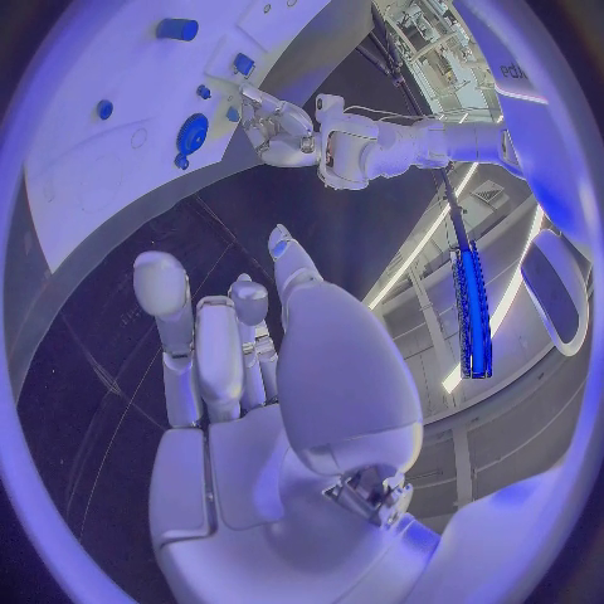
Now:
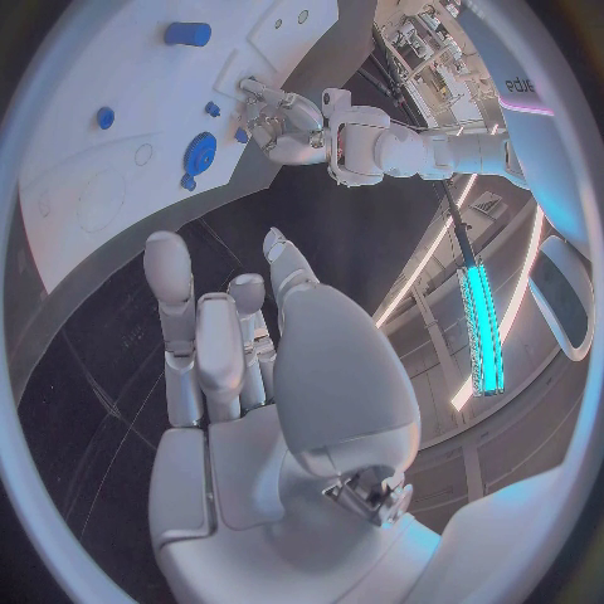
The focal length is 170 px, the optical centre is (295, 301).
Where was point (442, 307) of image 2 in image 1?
[438, 291]
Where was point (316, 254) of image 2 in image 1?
[311, 231]
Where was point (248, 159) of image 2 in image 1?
[240, 137]
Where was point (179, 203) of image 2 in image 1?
[173, 181]
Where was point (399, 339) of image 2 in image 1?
[394, 319]
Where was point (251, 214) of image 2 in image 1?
[246, 190]
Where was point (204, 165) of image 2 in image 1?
[196, 144]
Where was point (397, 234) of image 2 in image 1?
[393, 214]
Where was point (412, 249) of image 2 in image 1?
[408, 230]
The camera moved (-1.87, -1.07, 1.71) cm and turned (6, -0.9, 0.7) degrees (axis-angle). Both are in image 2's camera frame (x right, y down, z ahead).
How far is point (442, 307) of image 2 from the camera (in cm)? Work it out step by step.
Match in image 1: (438, 291)
Lens distortion: too large to triangulate
Depth ≈ 219.6 cm
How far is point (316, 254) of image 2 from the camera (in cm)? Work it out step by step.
Match in image 1: (311, 231)
Lens distortion: too large to triangulate
Depth ≈ 113.1 cm
